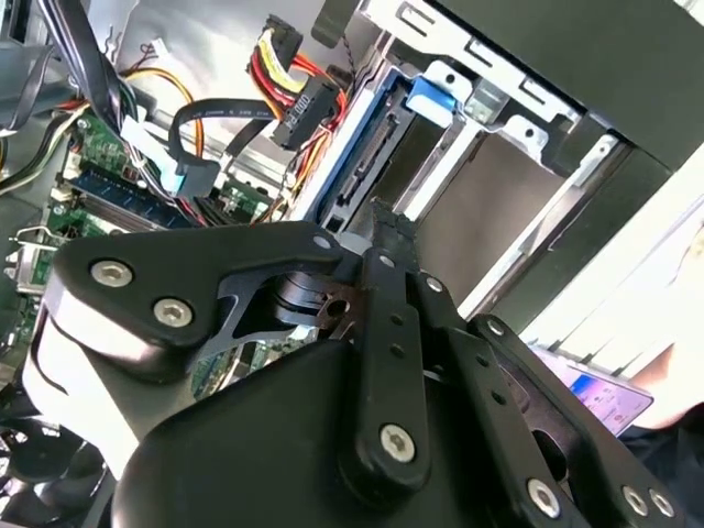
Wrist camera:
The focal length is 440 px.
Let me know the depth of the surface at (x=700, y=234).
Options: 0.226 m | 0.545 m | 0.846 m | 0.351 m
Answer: 0.351 m
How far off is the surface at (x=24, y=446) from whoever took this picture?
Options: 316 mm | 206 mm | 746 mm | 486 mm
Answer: 316 mm
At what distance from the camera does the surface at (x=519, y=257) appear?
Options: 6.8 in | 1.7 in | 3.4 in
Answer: 6.8 in
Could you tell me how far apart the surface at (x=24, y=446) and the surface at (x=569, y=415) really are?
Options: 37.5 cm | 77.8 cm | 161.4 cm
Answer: 37.5 cm
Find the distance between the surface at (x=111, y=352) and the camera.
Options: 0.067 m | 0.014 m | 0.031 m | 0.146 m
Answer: 0.067 m
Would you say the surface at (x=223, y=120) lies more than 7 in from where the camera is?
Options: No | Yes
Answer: Yes
